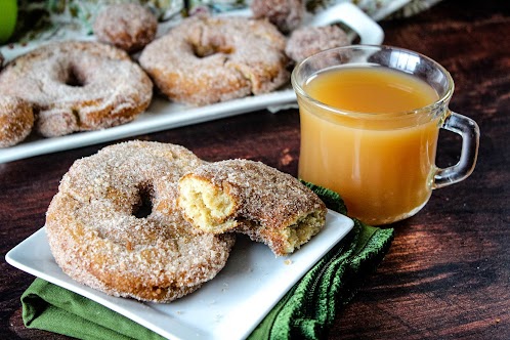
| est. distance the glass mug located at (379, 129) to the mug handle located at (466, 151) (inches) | 2 |
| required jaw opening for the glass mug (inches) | 4 |
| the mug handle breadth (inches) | 1 |
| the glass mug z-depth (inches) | 20 |
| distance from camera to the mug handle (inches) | 21 |
